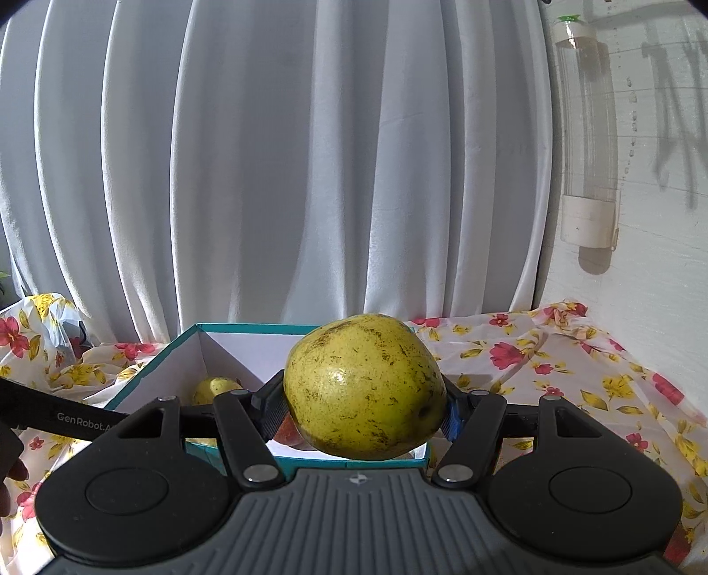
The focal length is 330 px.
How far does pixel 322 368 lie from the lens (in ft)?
0.324

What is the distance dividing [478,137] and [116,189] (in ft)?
2.026

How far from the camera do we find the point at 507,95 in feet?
1.643

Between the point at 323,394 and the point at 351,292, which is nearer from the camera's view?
the point at 323,394

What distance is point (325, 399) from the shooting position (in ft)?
0.312

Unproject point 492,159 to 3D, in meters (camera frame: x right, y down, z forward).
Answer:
(0.244, -0.252, 0.528)

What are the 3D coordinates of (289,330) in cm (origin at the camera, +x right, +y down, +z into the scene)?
(-8.4, 3.9, 39.6)

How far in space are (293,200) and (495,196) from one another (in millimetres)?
376

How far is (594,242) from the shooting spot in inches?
16.92

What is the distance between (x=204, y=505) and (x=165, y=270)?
1.873 feet

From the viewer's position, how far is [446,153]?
50.6 centimetres

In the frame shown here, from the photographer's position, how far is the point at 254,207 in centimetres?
50.7

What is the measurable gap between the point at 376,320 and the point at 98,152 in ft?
2.064

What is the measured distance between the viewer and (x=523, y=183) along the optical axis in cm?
57.3

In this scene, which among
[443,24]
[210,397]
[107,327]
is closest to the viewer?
[210,397]

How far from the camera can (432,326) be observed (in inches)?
24.07

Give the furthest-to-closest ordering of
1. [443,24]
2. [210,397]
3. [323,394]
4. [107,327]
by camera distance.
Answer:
[107,327] → [443,24] → [210,397] → [323,394]

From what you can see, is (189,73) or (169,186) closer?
(189,73)

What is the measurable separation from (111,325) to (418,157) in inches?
26.25

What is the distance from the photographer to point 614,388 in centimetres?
38.4

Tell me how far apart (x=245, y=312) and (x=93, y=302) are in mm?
324

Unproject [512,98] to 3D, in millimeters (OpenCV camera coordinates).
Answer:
(300, -388, 507)

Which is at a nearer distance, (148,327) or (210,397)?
(210,397)
